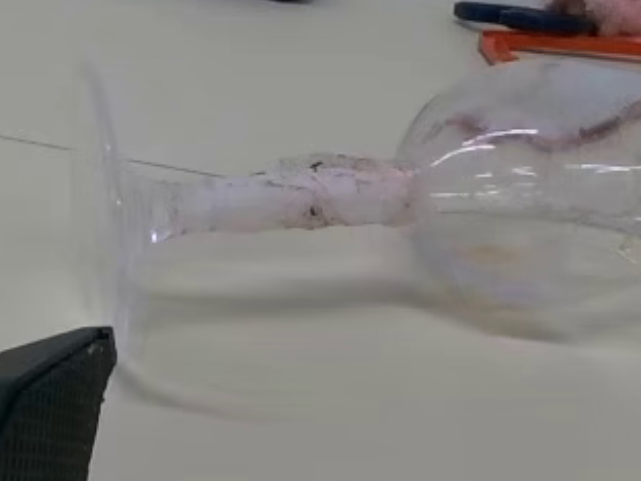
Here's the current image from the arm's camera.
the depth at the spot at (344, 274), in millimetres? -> roughly 246mm
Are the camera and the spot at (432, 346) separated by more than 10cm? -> yes
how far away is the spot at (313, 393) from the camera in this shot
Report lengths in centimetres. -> roughly 19.8cm
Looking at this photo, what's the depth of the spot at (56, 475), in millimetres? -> roughly 80mm
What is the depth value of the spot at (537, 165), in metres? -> roughly 0.239m
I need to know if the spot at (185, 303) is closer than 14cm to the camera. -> no
